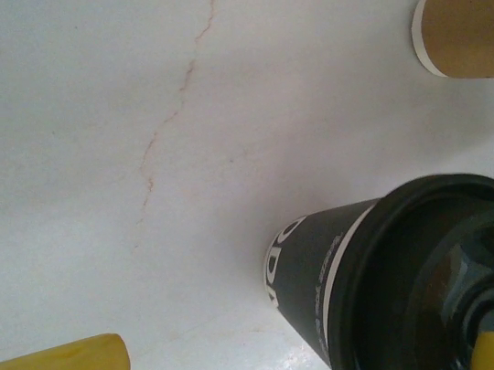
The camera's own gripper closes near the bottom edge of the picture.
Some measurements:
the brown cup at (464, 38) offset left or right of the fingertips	10 centimeters to the right.
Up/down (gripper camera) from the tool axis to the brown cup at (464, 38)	Up.
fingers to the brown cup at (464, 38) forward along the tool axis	16 centimeters.
